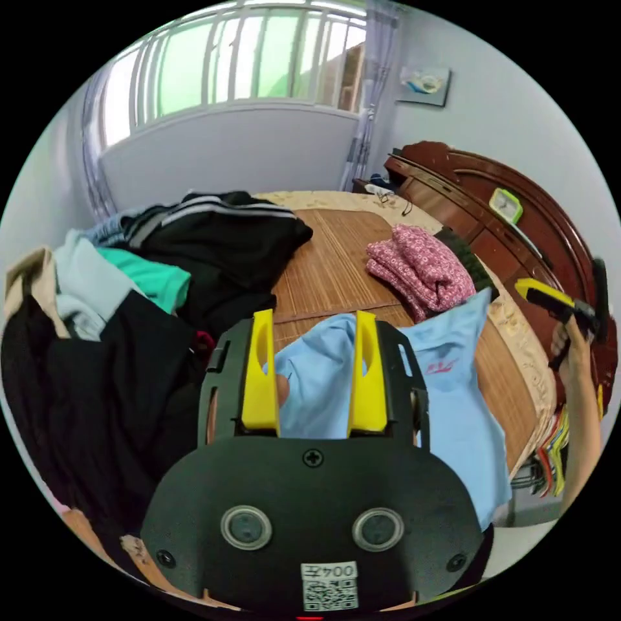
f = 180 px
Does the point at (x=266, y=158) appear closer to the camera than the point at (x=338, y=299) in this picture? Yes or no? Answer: no
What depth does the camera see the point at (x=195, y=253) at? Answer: 28.2 cm
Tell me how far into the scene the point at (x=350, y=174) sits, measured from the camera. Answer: 144.4 cm
